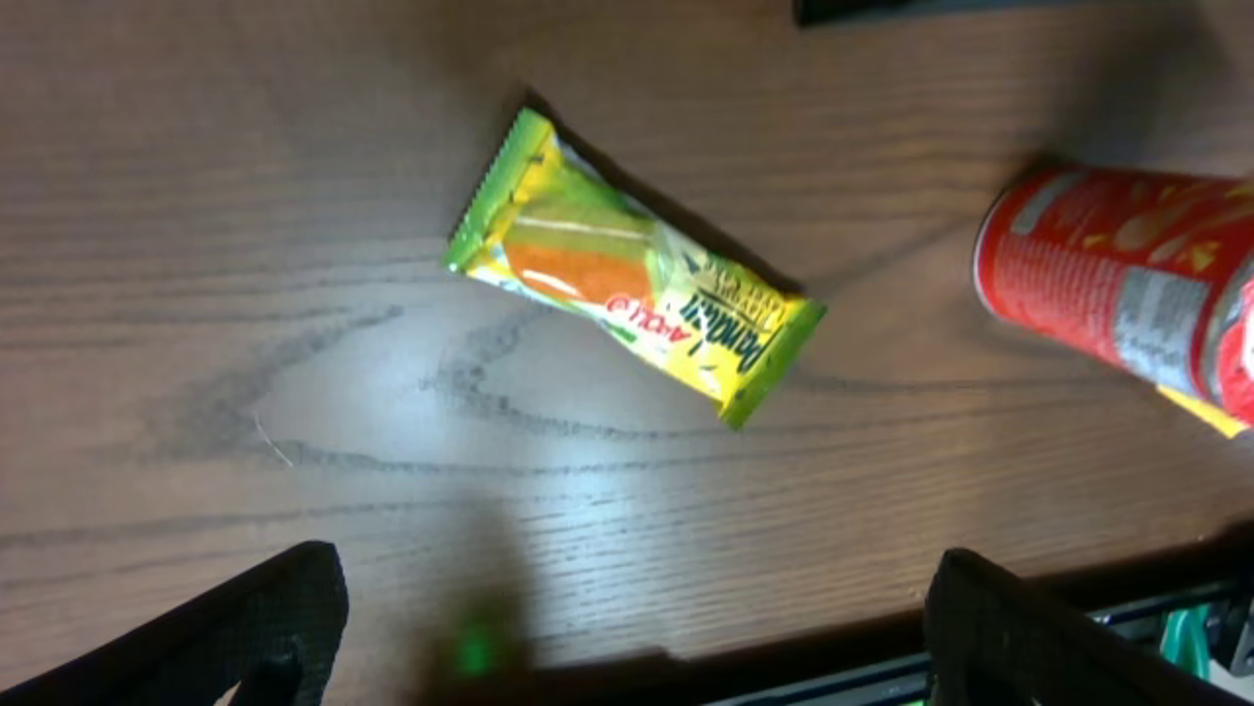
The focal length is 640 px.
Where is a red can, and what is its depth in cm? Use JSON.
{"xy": [1111, 246], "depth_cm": 19.8}
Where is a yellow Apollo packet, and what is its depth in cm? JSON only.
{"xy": [559, 238], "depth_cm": 20.6}
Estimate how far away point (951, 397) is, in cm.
28.0
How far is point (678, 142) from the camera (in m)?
0.221
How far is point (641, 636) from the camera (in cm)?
29.9
